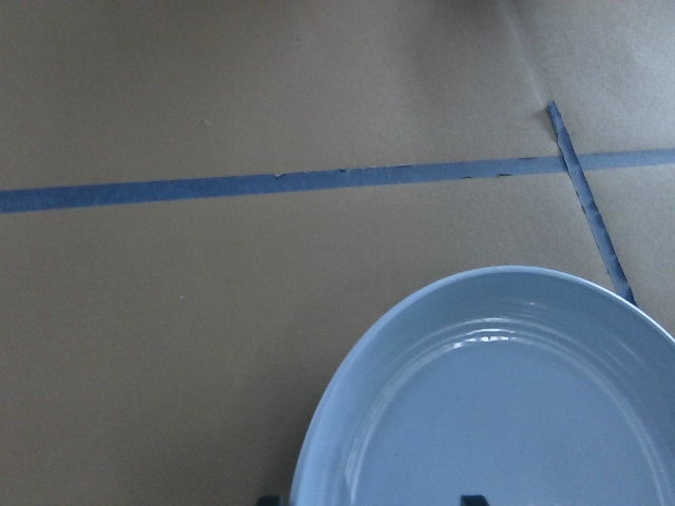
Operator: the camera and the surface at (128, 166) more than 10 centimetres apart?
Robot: Yep
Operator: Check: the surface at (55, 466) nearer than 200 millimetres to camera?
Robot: Yep
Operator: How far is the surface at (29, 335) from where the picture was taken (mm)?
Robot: About 166 millimetres
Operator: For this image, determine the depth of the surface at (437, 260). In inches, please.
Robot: About 8.6 inches
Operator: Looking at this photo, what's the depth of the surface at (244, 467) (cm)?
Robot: About 16.8 centimetres
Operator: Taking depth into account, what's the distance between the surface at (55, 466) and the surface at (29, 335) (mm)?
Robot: About 44 millimetres
